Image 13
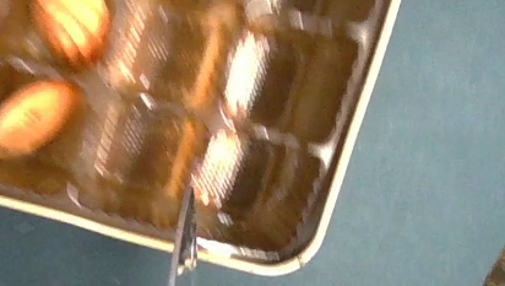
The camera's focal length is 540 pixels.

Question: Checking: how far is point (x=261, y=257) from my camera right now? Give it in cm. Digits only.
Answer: 19.6

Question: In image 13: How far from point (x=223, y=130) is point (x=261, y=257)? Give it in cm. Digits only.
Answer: 6.1

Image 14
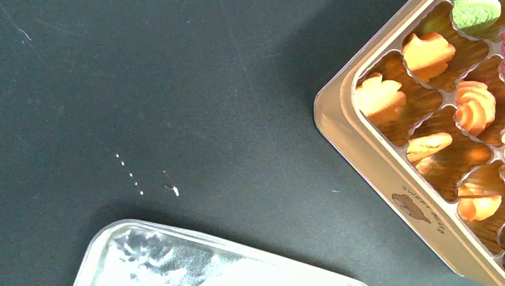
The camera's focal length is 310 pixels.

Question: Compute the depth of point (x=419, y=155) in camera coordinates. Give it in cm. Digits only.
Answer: 17.5

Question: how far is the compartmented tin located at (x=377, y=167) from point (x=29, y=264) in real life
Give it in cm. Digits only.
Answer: 20.7

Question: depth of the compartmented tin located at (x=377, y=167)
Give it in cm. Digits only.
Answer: 17.8

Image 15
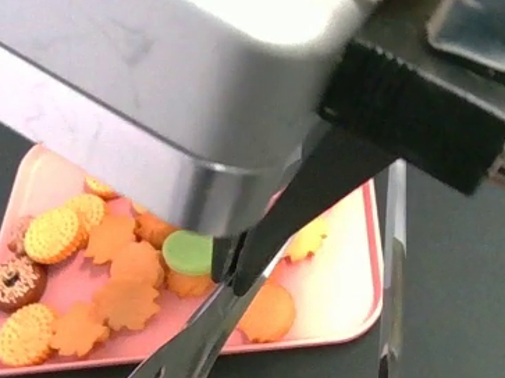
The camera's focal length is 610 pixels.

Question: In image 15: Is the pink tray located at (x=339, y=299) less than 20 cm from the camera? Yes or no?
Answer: no

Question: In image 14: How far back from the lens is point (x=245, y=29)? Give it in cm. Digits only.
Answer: 20.4

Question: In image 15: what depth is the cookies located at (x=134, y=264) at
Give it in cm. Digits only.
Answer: 43.5

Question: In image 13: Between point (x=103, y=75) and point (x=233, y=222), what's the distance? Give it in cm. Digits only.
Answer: 8.2

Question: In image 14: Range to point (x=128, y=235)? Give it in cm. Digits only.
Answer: 18.4

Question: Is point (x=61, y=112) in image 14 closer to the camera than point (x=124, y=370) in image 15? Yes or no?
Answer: yes

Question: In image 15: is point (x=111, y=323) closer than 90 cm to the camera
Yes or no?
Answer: yes

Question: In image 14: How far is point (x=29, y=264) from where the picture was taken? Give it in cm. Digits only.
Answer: 17.9

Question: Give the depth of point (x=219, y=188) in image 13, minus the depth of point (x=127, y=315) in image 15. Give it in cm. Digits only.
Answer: -18.6

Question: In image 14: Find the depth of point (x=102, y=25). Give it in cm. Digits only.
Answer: 19.2

